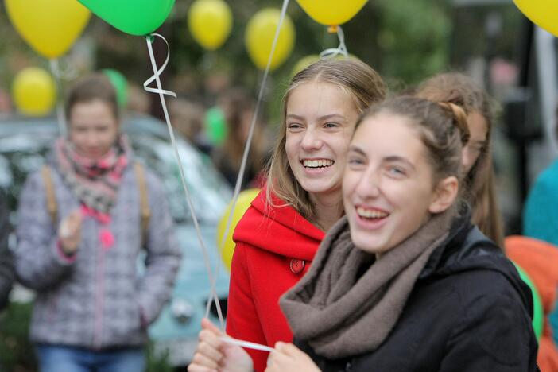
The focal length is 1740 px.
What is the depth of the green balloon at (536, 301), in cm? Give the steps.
Endpoints: (513, 261), (538, 342)
Physical size ≈ 33.3 cm
Size in the image = √((538 - 513)² + (342 - 261)²) = 85 px
Depth = focal length × physical size / size in the image = 1740 × 33.3 / 85 = 681.7 cm
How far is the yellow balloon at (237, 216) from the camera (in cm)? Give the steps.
Endpoints: (258, 188), (226, 271)
Physical size ≈ 36.6 cm
Size in the image = √((258 - 226)² + (271 - 188)²) = 89 px
Depth = focal length × physical size / size in the image = 1740 × 36.6 / 89 = 715.6 cm
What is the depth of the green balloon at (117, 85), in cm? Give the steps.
Endpoints: (106, 68), (125, 107)
Physical size ≈ 31.4 cm
Size in the image = √((125 - 106)² + (107 - 68)²) = 43 px
Depth = focal length × physical size / size in the image = 1740 × 31.4 / 43 = 1270.6 cm
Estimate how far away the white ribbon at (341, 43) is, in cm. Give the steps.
Endpoints: (337, 26), (337, 55)
Physical size ≈ 11.0 cm
Size in the image = 55 - 26 = 29 px
Depth = focal length × physical size / size in the image = 1740 × 11.0 / 29 = 660.0 cm
